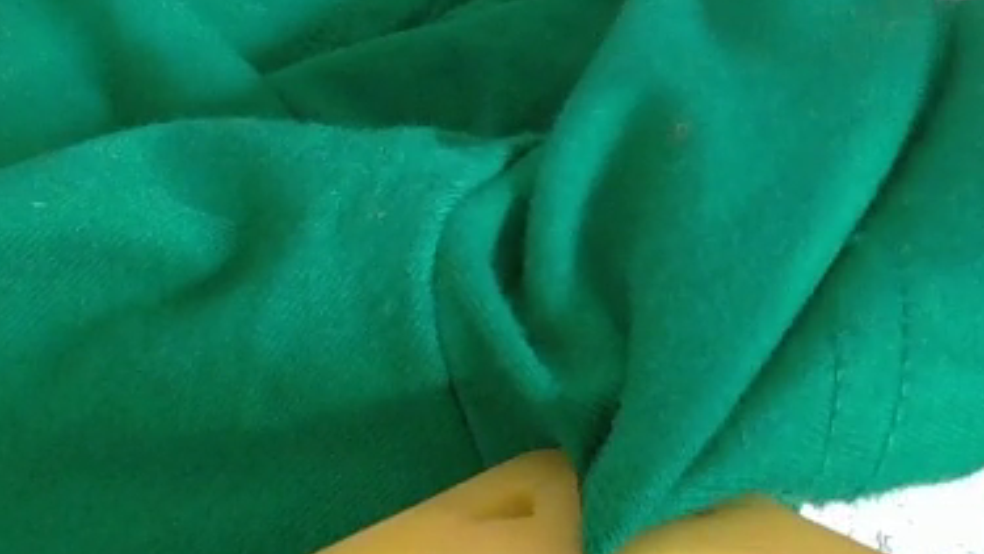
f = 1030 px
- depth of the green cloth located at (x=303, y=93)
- 0.19 m
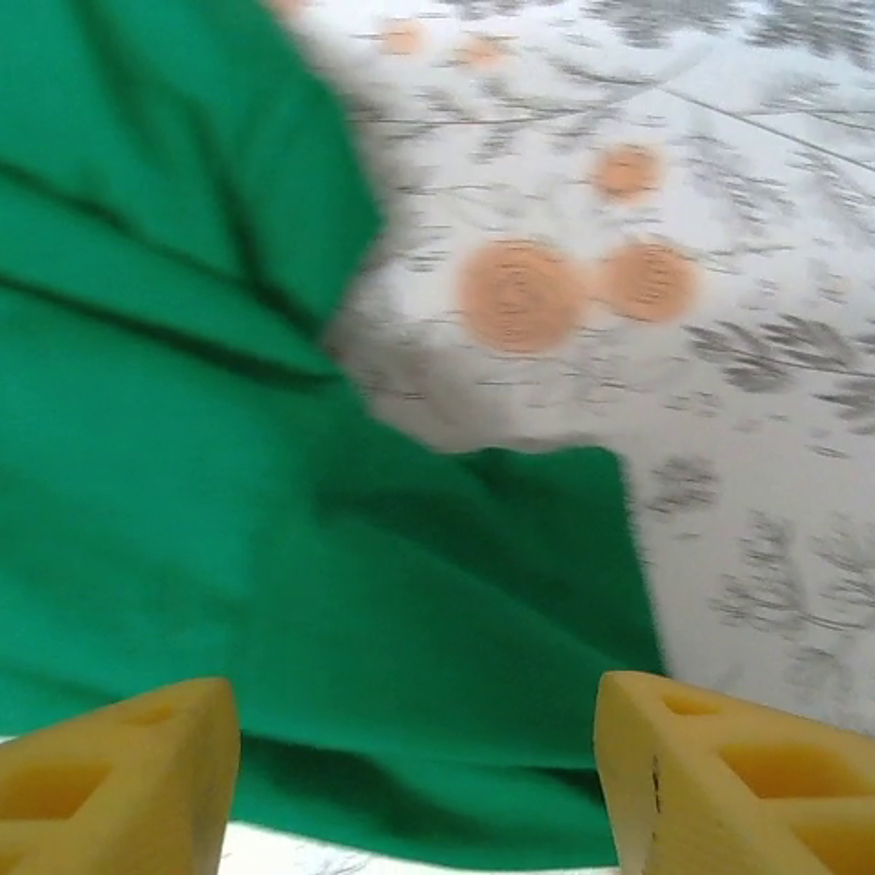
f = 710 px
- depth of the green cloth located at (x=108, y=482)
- 0.18 m
